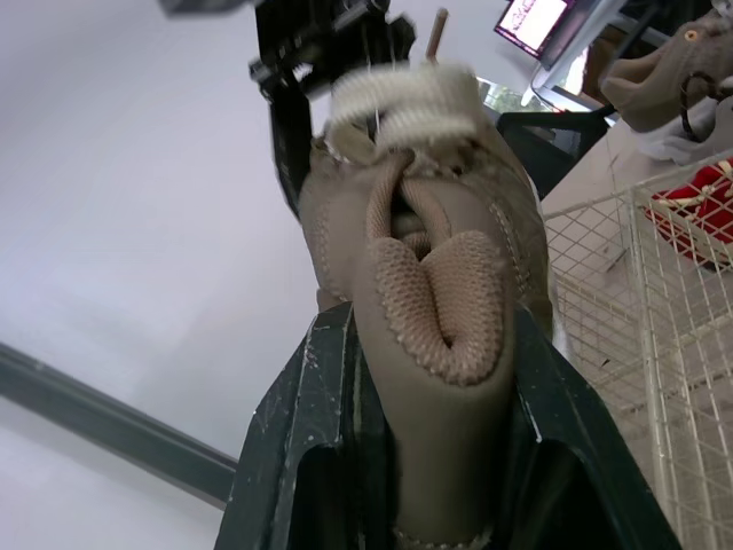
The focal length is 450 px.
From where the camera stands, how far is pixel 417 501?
63 millimetres

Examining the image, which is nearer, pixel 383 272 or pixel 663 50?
pixel 383 272

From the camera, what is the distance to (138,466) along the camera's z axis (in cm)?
68.6

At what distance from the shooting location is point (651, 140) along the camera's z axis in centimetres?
44.0

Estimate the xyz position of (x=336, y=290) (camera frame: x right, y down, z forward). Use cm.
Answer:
(-0.7, 0.4, 9.9)

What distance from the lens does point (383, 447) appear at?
61mm

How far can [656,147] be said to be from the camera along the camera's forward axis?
0.43m

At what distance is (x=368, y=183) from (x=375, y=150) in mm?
10

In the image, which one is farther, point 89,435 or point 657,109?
point 89,435

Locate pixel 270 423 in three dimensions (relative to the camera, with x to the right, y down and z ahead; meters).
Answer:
(-0.013, 0.020, 0.061)

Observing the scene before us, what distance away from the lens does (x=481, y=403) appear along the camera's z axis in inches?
2.24

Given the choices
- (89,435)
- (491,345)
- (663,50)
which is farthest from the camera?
(89,435)

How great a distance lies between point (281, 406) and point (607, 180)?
24.28 inches

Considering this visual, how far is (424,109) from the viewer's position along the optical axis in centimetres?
10.8

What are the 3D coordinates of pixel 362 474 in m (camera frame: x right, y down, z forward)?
(-0.001, 0.028, 0.062)

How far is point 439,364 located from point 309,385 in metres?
0.02

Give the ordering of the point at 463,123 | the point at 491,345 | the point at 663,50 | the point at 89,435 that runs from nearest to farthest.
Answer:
the point at 491,345 → the point at 463,123 → the point at 663,50 → the point at 89,435

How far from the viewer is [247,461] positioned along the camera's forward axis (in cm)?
5.9

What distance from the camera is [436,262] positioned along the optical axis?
7.0 centimetres

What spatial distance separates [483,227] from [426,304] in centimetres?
3.1

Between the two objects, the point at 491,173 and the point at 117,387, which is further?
the point at 117,387
